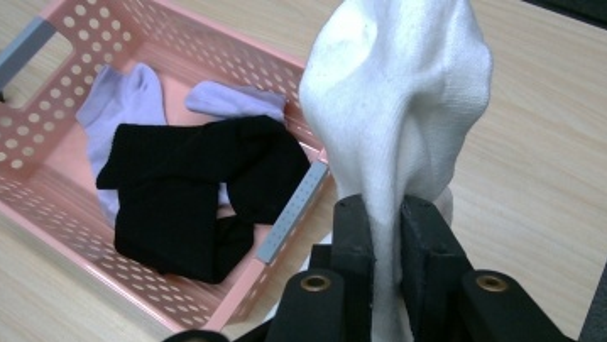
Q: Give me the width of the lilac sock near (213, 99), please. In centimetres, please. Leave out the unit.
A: 3.0
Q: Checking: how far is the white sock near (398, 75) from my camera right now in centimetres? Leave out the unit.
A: 9.1
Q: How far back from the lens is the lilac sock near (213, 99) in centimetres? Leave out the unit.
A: 34.7
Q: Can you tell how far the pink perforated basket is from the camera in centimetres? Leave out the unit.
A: 37.8
